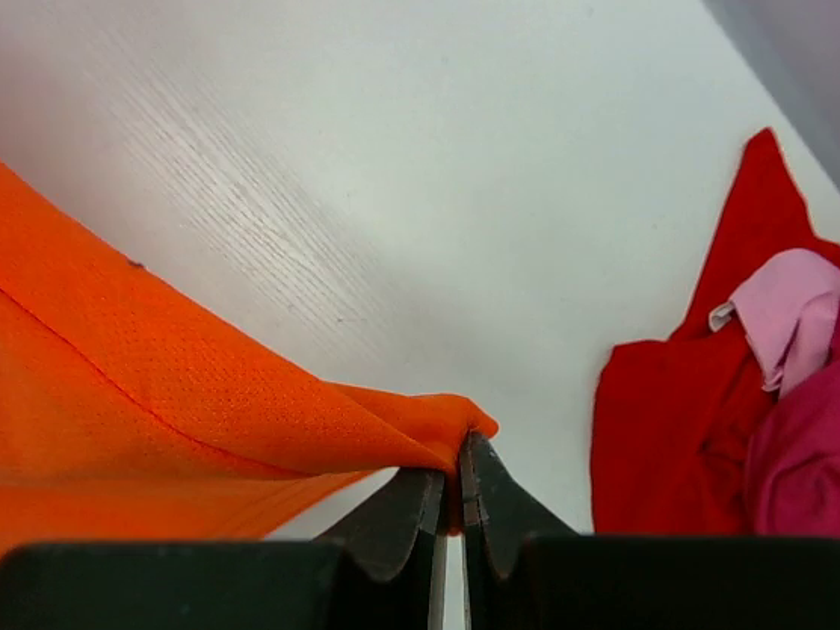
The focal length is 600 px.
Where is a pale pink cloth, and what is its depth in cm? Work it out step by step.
Position in the image: (787, 305)
Opposite edges: (755, 274), (827, 357)
Size in the image = sqrt((827 - 755)^2 + (357 - 274)^2) = 110 px
True size: about 8.3 cm
Distance = focal length * true size / size in the image = 600 * 8.3 / 110 = 45.3 cm
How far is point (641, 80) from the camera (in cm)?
48.5
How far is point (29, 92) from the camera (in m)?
0.381
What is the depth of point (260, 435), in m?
0.134
